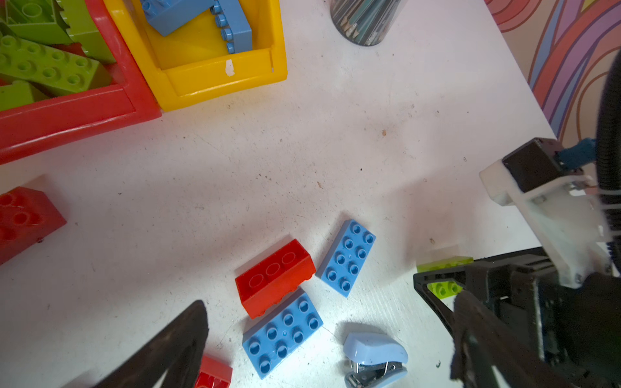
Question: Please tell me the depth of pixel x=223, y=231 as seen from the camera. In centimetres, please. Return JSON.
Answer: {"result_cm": 20.6}

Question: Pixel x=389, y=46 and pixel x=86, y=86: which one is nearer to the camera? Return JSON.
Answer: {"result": "pixel x=86, y=86"}

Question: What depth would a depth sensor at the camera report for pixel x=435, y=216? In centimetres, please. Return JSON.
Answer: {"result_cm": 27.0}

